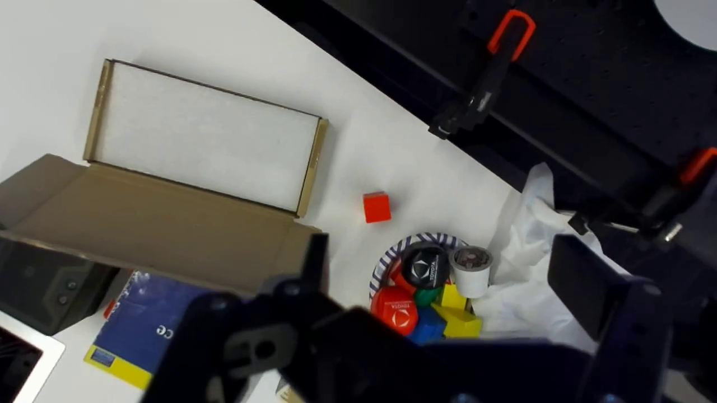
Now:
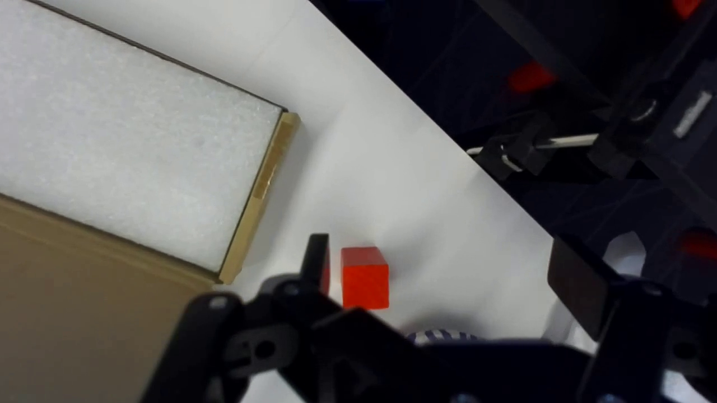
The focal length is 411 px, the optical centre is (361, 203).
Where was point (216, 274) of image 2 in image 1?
[295, 212]
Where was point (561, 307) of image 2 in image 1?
[504, 216]
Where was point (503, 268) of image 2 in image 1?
[464, 196]
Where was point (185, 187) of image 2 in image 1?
[273, 167]
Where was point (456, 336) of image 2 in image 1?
[435, 235]
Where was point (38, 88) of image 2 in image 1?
[193, 124]
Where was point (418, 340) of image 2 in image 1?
[412, 240]
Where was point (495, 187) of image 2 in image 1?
[452, 146]
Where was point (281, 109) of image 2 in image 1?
[318, 118]
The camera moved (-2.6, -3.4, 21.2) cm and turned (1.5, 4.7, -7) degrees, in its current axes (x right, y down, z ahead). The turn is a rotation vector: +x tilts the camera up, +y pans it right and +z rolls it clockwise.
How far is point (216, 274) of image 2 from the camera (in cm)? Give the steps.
Match in image 1: (295, 212)
Lens distortion: small
Without the rotation = (295, 212) rotated by (-1.5, -4.7, 7) degrees = (259, 213)
Parallax in y = 213 - 274 = -61 px
Pixels from centre = 213 - 203 = 10 px
Depth = (focal length · move down - pixels from centre · move ahead) / parallax = (411 · (-3.4) - 10 · 21.2) / (-61) = (-1397.4 - 212) / (-61) = -1609.4 / (-61) = 26.4 cm
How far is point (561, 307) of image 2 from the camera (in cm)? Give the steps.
Match in image 1: (504, 216)
Lens distortion: small
Without the rotation = (504, 216) rotated by (-1.5, -4.7, 7) degrees = (464, 241)
Parallax in x = 464 - 561 = -97 px
Pixels from centre = 464 - 361 = 103 px
Depth = (focal length · move right - pixels from centre · move ahead) / parallax = (411 · (-2.6) - 103 · 21.2) / (-97) = (-1068.6 - 2183.6) / (-97) = -3252.2 / (-97) = 33.5 cm
